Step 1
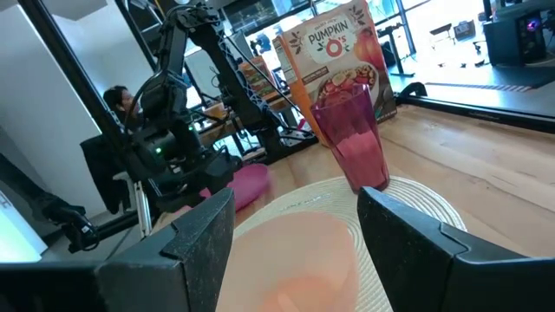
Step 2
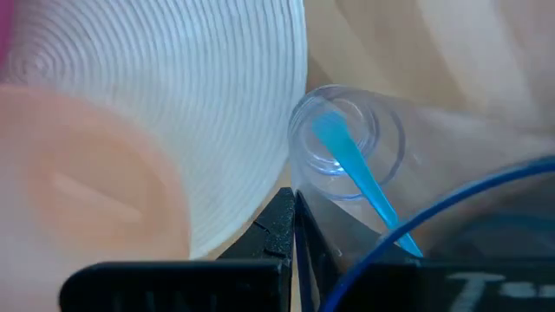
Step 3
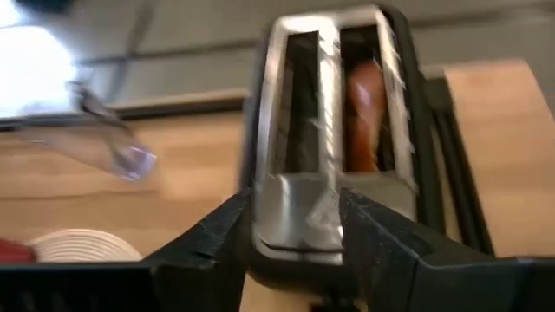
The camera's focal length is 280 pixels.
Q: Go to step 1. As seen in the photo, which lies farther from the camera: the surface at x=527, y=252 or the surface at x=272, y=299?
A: The surface at x=272, y=299 lies farther out.
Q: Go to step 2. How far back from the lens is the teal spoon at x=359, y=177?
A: It's about 0.225 m away.
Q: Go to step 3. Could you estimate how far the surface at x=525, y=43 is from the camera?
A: Approximately 1.422 m.
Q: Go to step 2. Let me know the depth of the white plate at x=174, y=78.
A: About 0.207 m from the camera.
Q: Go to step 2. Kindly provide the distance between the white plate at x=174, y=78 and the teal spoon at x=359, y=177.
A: Roughly 0.162 m.
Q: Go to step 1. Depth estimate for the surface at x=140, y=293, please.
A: It's 0.042 m away.
